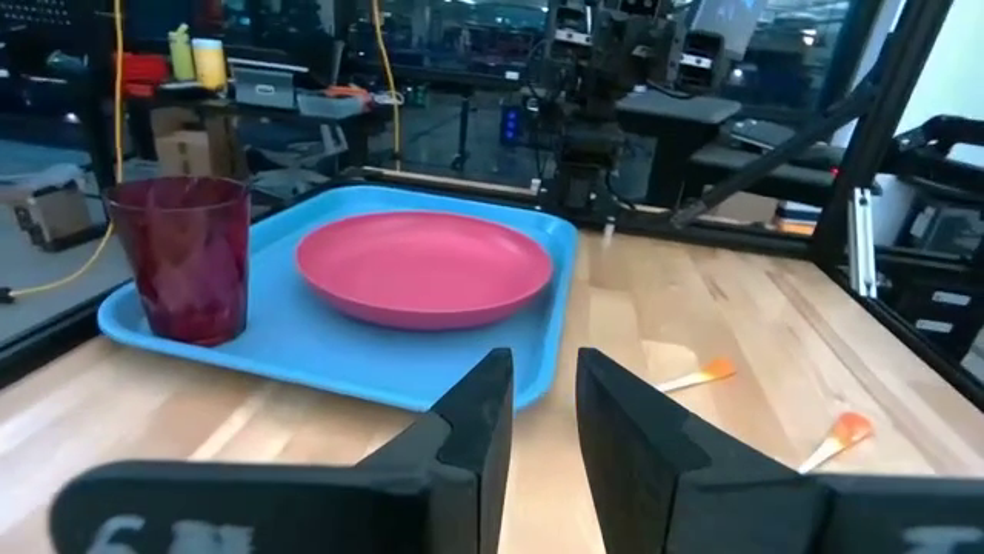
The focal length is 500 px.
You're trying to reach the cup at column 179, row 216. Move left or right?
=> Left.
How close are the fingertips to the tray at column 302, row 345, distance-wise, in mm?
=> 342mm.
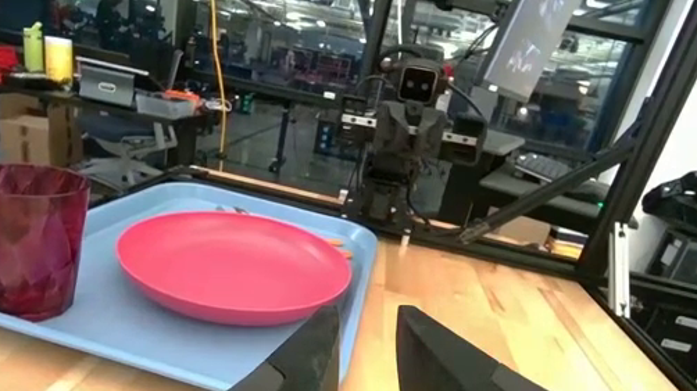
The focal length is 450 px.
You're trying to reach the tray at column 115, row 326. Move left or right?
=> Left.
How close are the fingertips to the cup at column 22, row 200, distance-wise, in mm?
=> 328mm.
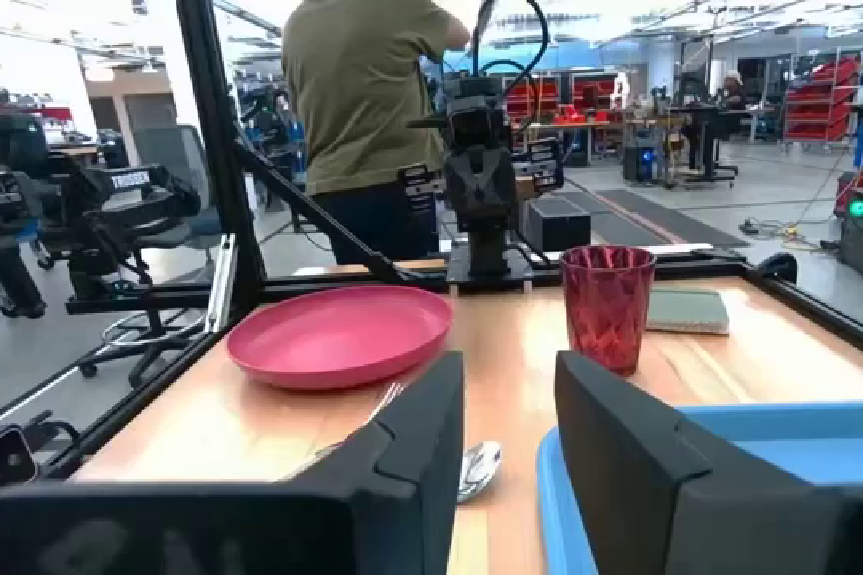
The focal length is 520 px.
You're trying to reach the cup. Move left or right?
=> Right.
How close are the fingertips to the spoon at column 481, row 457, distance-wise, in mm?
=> 276mm.
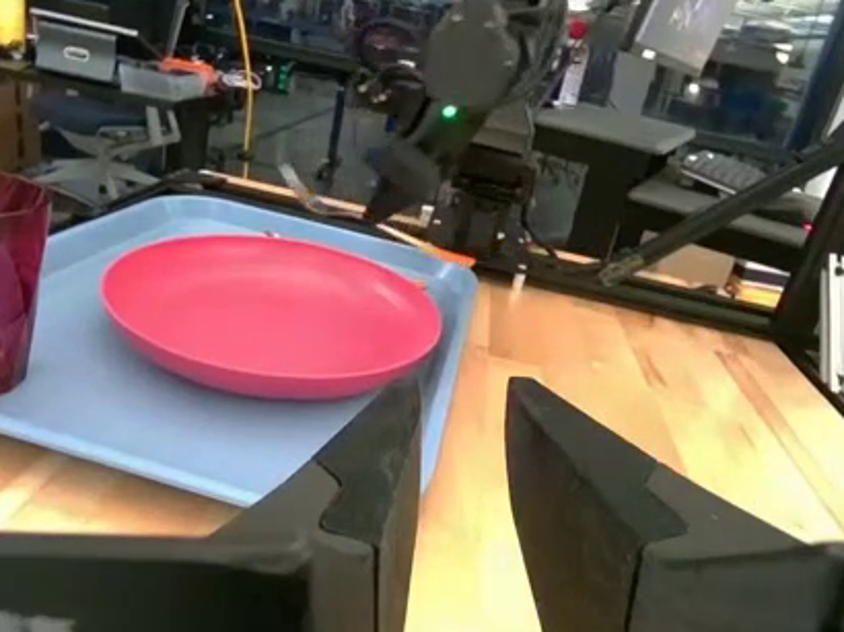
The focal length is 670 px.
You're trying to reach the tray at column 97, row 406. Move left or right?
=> Left.
